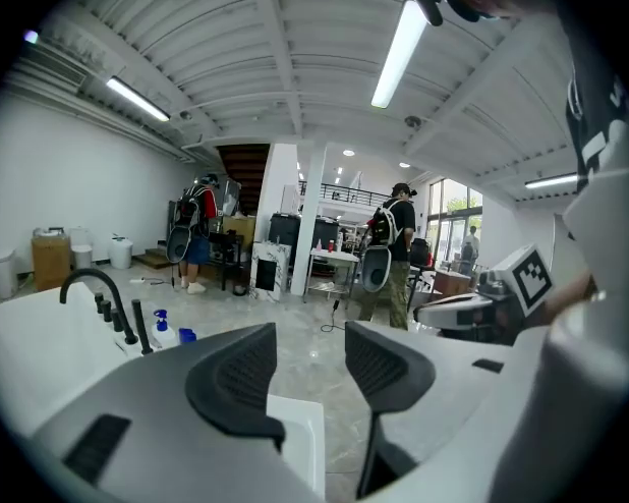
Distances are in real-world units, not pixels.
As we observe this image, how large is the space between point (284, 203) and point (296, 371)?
12.212 feet

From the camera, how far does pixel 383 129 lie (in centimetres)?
204.1

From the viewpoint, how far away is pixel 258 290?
2.095 metres

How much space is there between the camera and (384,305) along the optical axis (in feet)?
8.359

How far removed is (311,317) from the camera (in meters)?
1.894

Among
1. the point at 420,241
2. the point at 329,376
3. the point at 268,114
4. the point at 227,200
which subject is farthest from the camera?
the point at 420,241

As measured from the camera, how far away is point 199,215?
1.710m

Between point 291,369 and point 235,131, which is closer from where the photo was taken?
point 291,369

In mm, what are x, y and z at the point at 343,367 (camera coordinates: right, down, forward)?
(247, 978, 1112)

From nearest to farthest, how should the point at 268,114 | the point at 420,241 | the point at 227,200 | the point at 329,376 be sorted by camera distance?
1. the point at 329,376
2. the point at 268,114
3. the point at 227,200
4. the point at 420,241

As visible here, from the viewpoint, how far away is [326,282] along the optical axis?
2.789 meters

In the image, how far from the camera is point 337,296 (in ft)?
8.872

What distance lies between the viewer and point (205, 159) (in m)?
3.079

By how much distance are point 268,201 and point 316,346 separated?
263.6 cm

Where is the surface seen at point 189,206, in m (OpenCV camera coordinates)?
(-1.601, -0.582, 1.609)

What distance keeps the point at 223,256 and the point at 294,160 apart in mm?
3702

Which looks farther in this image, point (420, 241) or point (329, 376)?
point (420, 241)

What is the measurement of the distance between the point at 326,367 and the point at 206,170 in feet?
18.362

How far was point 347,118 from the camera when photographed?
6.462 ft

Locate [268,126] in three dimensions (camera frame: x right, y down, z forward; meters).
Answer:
(-0.842, -2.291, 2.290)

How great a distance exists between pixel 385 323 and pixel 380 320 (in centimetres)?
9.2

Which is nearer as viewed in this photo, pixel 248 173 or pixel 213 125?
pixel 213 125

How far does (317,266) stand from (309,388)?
209.9cm
